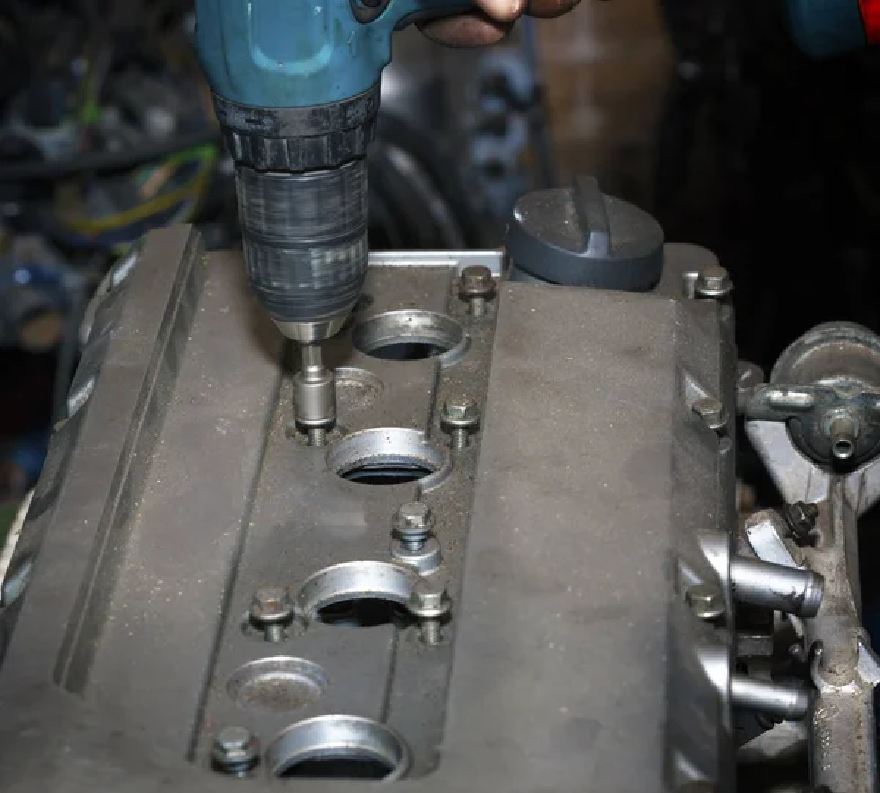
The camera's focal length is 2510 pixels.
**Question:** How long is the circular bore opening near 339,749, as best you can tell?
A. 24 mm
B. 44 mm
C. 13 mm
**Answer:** B.

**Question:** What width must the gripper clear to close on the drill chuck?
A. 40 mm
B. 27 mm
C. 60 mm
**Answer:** A.

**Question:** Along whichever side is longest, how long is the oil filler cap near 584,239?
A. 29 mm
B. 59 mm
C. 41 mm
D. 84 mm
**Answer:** B.

